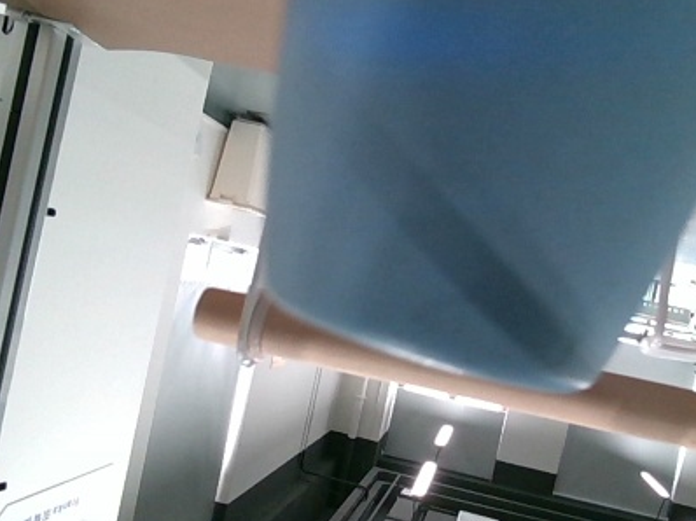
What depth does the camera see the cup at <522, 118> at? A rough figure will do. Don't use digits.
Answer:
one hundred one millimetres
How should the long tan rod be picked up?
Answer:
Close the gripper across its narrow width, near the middle of the rod, so it stays balanced.
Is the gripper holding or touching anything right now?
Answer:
I can't tell, because no gripper fingers can be clearly made out and it isn't plain whether anything is being gripped.
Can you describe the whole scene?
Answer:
A smooth blue object with a rounded lower edge is very close to the camera, with a tan rod running behind its lower part and clear plastic-looking pieces to either side. Behind them is a tilted view of an indoor room with white and grey walls, dark rails and bright lights. Part of a sign with printed writing shows in the lower left corner.
